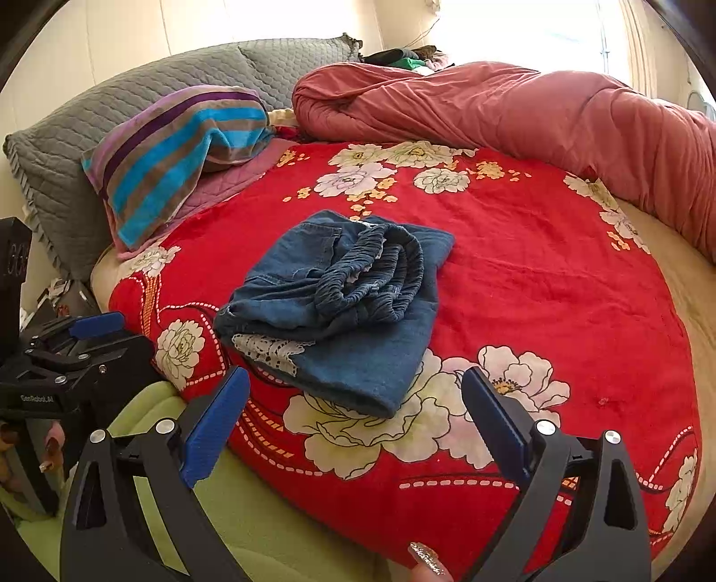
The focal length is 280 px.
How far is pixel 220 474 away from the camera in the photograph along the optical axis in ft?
0.618

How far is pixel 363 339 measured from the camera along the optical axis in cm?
21.6

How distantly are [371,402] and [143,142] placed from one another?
784 millimetres

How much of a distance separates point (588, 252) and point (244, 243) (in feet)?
1.669

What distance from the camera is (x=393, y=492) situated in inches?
5.83

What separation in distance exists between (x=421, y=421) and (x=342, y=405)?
0.192ft

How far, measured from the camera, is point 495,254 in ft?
0.983

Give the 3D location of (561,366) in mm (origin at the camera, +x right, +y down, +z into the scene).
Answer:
(172, 60, 176)

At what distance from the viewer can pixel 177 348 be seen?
278 millimetres

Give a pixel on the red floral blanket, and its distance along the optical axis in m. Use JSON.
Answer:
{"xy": [537, 287], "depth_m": 0.247}

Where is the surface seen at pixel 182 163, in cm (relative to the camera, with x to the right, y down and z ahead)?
(-43.1, -32.9, 53.3)

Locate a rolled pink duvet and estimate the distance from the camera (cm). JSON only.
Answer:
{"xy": [537, 112], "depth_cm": 42.1}

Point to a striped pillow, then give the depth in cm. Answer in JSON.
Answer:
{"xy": [179, 148], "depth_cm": 52.5}

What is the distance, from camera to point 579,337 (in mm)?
190

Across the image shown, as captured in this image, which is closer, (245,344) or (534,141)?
(245,344)

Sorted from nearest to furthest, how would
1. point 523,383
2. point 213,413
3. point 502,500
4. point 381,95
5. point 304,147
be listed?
point 213,413 < point 502,500 < point 523,383 < point 381,95 < point 304,147

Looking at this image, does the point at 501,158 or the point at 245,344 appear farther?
the point at 501,158

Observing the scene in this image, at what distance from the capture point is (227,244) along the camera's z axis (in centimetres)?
42.7

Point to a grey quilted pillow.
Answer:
(90,134)

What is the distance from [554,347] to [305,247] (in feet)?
0.877

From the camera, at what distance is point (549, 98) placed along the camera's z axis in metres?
0.398
